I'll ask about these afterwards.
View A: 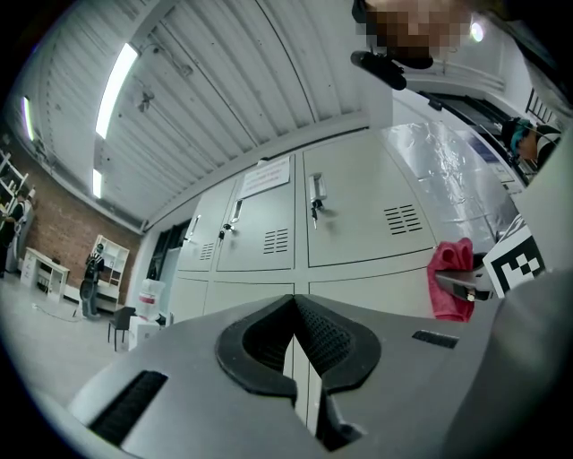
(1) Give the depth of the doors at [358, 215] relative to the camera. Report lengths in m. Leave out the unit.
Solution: 0.273
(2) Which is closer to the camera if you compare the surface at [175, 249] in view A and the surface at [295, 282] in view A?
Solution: surface at [295, 282] in view A
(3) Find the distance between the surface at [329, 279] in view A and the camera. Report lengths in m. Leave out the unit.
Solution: 0.242
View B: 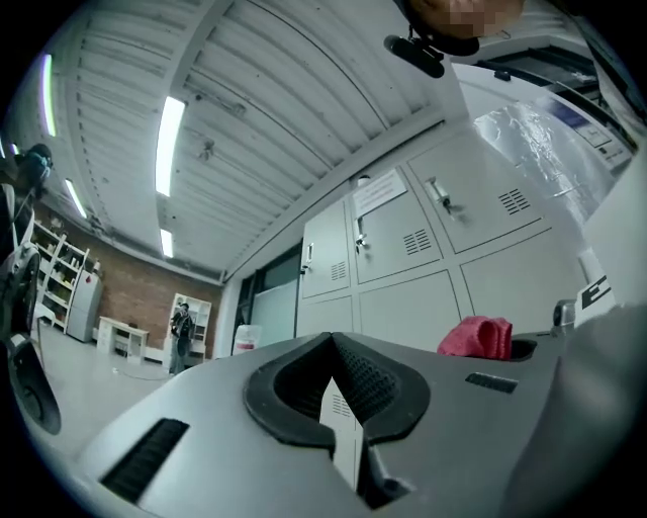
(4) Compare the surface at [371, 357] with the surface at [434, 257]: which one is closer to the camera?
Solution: surface at [371, 357]
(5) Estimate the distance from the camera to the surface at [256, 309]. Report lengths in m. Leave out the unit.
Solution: 2.913
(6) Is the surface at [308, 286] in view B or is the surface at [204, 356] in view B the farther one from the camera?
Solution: surface at [204, 356] in view B
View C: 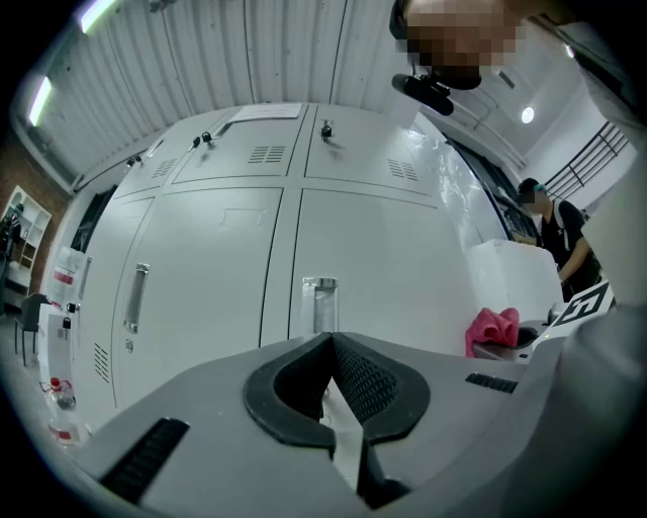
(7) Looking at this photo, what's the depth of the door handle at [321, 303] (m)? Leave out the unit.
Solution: 0.172
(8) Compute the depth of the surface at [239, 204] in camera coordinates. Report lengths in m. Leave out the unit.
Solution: 0.213
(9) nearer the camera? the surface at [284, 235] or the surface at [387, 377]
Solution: surface at [387, 377]
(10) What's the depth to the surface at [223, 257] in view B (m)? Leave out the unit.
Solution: 3.371
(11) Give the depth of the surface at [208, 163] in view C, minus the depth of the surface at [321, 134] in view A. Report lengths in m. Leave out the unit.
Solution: -0.902
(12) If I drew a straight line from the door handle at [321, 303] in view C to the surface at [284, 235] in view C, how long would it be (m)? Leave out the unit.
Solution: 0.099
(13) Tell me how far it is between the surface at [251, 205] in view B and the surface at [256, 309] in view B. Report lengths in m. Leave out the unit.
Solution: 2.053
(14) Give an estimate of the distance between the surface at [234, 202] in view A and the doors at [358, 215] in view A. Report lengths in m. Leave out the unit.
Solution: 0.436
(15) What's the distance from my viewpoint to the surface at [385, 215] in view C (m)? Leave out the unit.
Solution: 0.233
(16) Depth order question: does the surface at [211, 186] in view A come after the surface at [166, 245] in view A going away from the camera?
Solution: no
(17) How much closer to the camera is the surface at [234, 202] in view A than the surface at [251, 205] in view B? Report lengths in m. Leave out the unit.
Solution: 1.547
